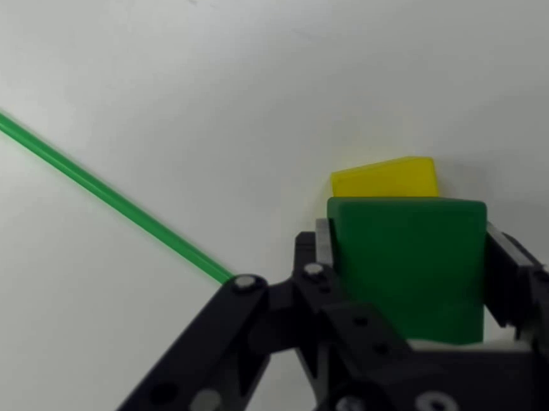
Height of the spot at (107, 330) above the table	0.0 in
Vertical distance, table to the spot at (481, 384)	7.0 in
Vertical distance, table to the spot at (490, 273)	4.3 in
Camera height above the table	10.1 in
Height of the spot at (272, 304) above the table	5.6 in
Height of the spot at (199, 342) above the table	6.5 in
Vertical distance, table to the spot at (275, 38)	0.0 in
